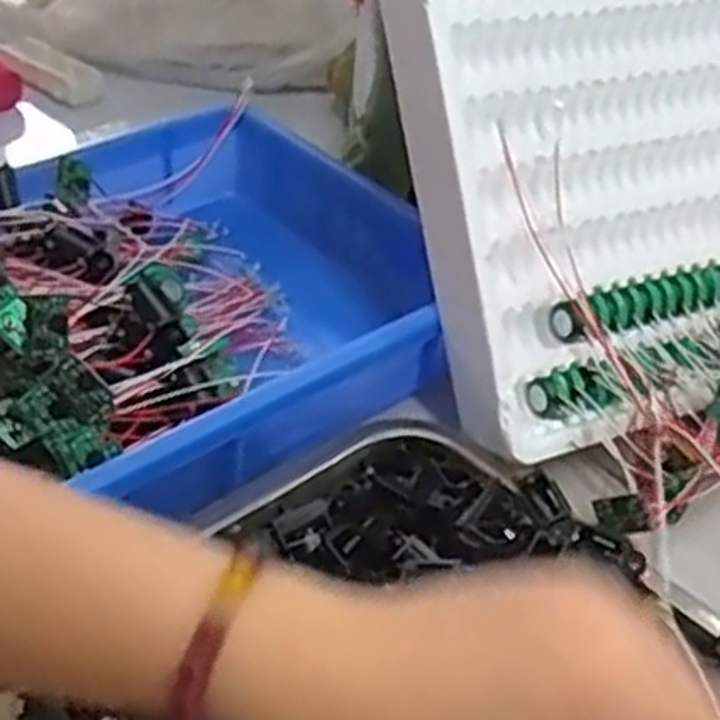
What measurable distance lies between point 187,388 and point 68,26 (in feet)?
1.580

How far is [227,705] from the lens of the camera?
0.254 m

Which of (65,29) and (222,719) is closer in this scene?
(222,719)

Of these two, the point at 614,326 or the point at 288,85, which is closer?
the point at 614,326

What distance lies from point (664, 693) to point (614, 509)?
9.81 inches

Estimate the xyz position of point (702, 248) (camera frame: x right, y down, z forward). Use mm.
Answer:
(186, -60, 574)

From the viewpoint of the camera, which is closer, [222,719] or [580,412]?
[222,719]

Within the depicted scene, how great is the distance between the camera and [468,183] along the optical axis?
48.6 cm

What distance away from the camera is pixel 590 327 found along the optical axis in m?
0.515

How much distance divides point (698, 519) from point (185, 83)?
522 mm

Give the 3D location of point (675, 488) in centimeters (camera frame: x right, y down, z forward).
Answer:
(14.6, 6.0, 48.2)

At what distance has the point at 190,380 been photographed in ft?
1.545

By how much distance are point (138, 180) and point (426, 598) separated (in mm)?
427

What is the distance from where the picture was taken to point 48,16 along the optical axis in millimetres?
845

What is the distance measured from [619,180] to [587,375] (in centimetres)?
11.0

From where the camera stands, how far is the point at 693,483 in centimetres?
47.4

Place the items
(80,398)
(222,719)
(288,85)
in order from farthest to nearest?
(288,85)
(80,398)
(222,719)

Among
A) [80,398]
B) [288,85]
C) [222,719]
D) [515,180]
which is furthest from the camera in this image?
[288,85]

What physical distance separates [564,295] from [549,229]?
1.32 inches

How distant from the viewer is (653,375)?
1.696 feet

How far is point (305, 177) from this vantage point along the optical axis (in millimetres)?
658

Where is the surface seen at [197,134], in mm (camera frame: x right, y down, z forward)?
(-98, -136, 651)

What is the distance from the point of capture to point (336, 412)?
19.96 inches
